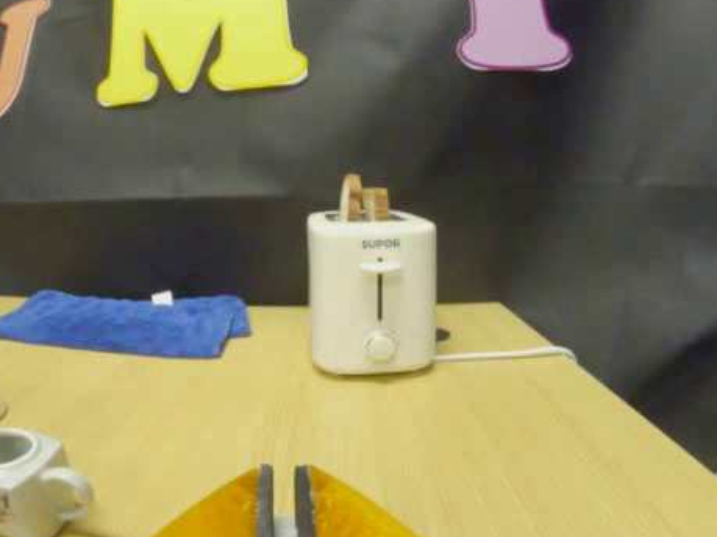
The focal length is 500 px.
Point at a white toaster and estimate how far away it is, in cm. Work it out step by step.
Position in the image: (374, 259)
Opposite edges: (310, 292), (435, 292)
Apparent size = 435 − 310 = 125 px
Physical size ≈ 12.1 cm
Distance = focal length × physical size ÷ apparent size = 500 × 12.1 ÷ 125 = 48.4 cm
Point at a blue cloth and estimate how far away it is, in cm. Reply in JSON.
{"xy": [180, 330], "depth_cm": 60.9}
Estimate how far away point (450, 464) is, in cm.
29.9
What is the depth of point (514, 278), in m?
0.669
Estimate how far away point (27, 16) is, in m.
0.782
